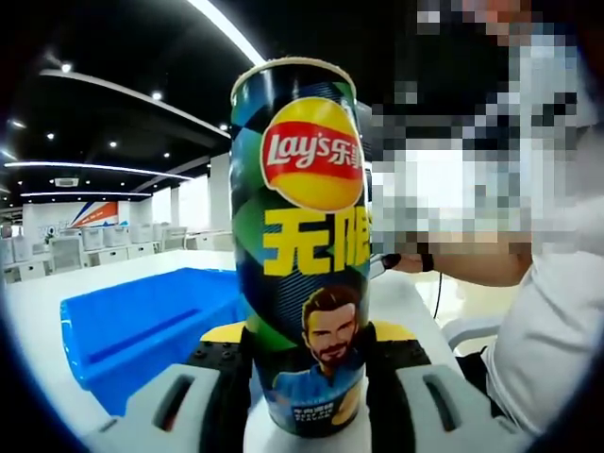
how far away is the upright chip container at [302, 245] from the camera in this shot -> about 6.5 cm
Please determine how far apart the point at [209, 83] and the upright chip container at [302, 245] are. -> about 309.0 cm
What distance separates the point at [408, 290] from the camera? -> about 31.8 cm
